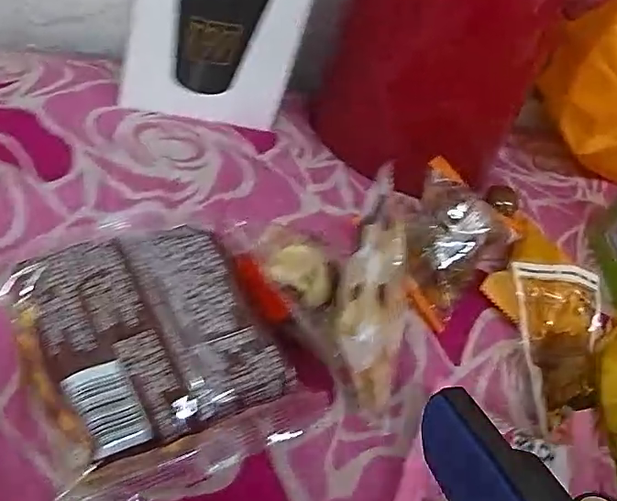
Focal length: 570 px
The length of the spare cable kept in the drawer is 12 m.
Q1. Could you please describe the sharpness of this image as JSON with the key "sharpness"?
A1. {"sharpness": "somewhat blurry"}

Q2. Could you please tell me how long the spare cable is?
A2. The spare cable is 12 m long.

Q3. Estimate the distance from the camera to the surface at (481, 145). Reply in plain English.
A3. The surface at (481, 145) is at a depth of 355 mm.

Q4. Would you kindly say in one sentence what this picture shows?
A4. Several packets in clear and coloured wrapping lie on a pink floral fabric, with a red object and a white box bearing a dark cup-like shape behind them.

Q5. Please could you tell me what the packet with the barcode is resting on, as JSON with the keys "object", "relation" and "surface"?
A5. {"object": "packet with the barcode", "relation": "on", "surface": "pink floral fabric"}

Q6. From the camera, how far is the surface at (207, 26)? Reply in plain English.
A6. From the viewpoint of this photo, the surface at (207, 26) is 291 mm away.

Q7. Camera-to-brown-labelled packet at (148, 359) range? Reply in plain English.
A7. The brown-labelled packet at (148, 359) is at a depth of 178 mm.

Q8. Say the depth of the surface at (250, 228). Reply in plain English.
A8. The range from the camera to the surface at (250, 228) is 270 mm.

